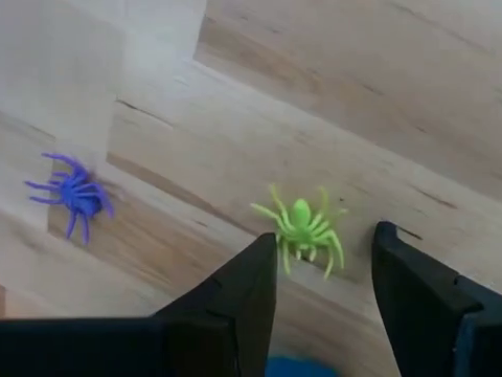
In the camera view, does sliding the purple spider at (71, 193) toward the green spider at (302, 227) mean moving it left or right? right
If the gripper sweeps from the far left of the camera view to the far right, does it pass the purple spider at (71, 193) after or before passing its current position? before
